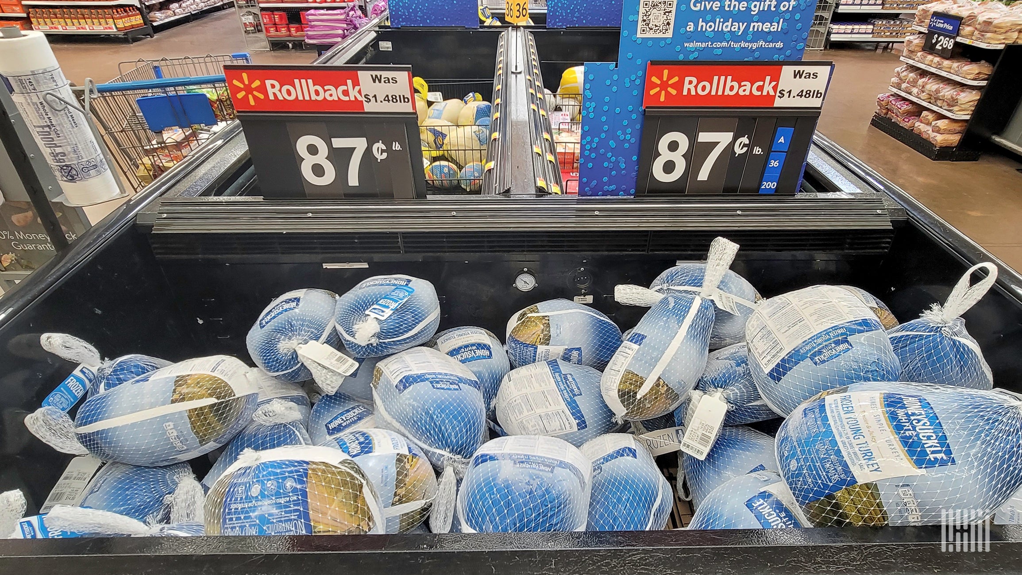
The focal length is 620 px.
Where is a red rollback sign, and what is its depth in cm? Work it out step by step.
Position in the image: (735, 85)
Edges: (647, 85), (829, 81)
Span in the image = √((829 − 647)² + (85 − 81)²) = 182 px
Actual span ≈ 34.1 cm
Depth = focal length × actual span ÷ span in the image = 620 × 34.1 ÷ 182 = 116.2 cm
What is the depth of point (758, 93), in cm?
116.9
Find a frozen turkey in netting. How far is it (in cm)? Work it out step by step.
Position in the image: (157, 414)
Edges: (33, 433), (256, 392)
Span in the image = √((256 − 33)² + (433 − 392)²) = 227 px
Actual span ≈ 37.5 cm
Depth = focal length × actual span ÷ span in the image = 620 × 37.5 ÷ 227 = 102.4 cm
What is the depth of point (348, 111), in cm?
119.7
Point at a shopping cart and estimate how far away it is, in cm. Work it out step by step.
Position in the image: (160, 112)
Edges: (104, 141), (249, 61)
Span in the image = √((249 − 104)² + (141 − 61)²) = 166 px
Actual span ≈ 64.7 cm
Depth = focal length × actual span ÷ span in the image = 620 × 64.7 ÷ 166 = 241.7 cm
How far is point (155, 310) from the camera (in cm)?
131.4
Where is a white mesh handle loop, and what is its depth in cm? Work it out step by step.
Position in the image: (55, 430)
Edges: (32, 413), (86, 454)
Span in the image = √((86 − 32)² + (454 − 413)²) = 68 px
Actual span ≈ 11.0 cm
Depth = focal length × actual span ÷ span in the image = 620 × 11.0 ÷ 68 = 100.3 cm
